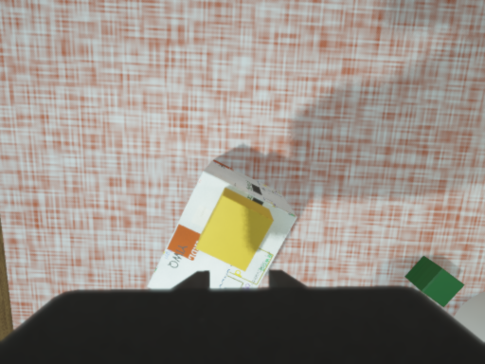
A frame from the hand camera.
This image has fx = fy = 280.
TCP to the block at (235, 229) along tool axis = 0.056 meters
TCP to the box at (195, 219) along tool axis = 0.084 meters
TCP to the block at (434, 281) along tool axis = 0.143 meters
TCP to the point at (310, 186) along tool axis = 0.170 meters
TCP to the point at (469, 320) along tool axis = 0.161 meters
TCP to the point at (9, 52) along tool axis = 0.163 meters
